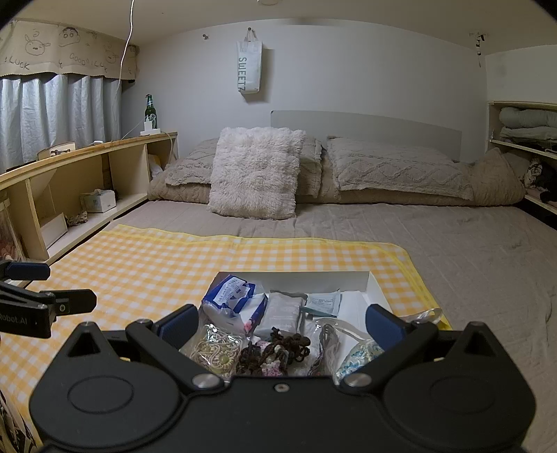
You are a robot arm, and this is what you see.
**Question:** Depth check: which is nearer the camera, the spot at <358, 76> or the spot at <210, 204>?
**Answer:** spot at <210, 204>

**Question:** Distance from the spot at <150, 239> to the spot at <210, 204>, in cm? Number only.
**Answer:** 32.2

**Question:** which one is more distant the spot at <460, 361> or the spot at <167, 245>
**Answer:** spot at <167, 245>

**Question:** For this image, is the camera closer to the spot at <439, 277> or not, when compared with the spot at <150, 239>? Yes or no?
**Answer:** yes

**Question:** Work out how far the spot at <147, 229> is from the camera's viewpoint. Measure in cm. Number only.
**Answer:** 80.9

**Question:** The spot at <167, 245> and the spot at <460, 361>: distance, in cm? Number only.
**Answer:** 78.8

